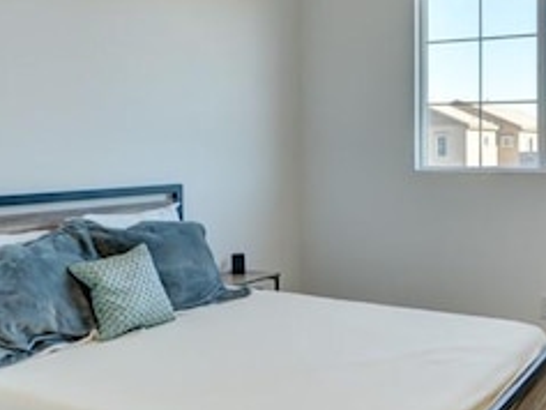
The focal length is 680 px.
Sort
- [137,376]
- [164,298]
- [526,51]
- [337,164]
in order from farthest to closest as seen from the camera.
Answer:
[337,164], [526,51], [164,298], [137,376]

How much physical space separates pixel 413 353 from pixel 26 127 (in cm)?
198

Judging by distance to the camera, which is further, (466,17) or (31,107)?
(466,17)

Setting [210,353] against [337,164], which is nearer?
[210,353]

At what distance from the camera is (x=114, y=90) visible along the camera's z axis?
11.7 ft

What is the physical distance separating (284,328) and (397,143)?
6.25 ft

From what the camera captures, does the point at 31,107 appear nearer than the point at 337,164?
Yes

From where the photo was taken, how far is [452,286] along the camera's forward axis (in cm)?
414

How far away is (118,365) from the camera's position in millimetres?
2455

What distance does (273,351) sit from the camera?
8.25ft

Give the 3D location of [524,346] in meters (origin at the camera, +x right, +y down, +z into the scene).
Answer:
(0.94, 0.53, 2.45)

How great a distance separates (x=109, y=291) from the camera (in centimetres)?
284

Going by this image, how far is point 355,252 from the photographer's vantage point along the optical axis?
180 inches

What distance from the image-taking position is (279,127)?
4604mm

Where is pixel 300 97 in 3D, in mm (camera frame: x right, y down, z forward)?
(213, -756, 4733)

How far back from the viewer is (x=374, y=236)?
447 centimetres

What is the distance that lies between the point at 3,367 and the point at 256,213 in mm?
2171

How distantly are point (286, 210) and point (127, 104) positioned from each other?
1456 mm

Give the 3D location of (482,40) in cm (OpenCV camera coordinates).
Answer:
(131, -103, 399)

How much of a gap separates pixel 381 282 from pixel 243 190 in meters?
1.08

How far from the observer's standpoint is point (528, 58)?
3803mm

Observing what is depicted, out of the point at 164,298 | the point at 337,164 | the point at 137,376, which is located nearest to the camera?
the point at 137,376

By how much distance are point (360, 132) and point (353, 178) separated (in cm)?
31
